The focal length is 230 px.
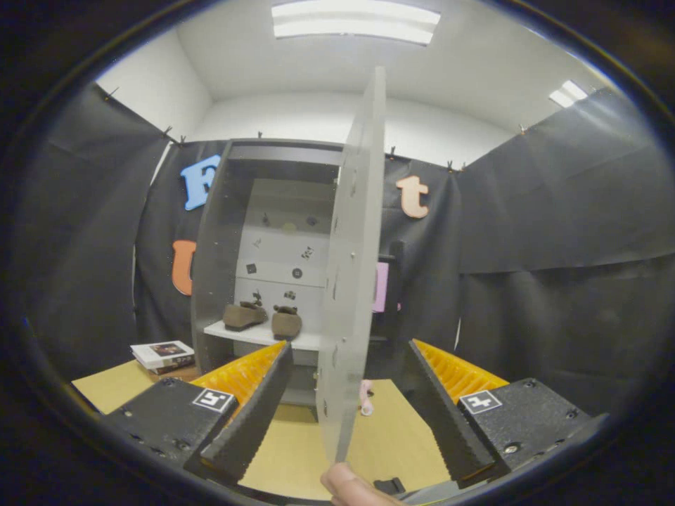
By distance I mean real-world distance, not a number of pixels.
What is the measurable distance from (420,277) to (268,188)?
0.88 metres

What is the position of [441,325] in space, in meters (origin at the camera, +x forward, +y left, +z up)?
(1.081, -0.560, -0.450)

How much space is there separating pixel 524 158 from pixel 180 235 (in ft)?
5.59

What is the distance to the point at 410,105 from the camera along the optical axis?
5.492ft

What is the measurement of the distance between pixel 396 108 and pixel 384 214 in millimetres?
1458

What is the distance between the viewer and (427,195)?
3.843 ft

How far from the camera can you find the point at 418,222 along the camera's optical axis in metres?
1.15

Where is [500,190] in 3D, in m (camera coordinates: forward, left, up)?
(0.811, -0.756, 0.338)

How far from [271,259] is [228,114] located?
1.99m

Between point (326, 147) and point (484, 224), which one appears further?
point (484, 224)

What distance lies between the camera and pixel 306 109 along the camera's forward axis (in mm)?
1655

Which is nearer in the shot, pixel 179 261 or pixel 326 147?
pixel 326 147

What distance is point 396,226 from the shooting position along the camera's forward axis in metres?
1.15

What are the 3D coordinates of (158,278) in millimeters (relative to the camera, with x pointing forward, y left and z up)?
(900, 944, -150)

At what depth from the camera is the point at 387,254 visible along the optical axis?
1.12 m

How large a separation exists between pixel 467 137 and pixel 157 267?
2680mm

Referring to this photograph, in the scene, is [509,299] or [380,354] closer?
[509,299]

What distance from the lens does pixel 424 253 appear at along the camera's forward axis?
113.2cm

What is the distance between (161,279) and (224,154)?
832 mm

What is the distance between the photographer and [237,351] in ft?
2.53

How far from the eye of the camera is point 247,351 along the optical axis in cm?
77.4
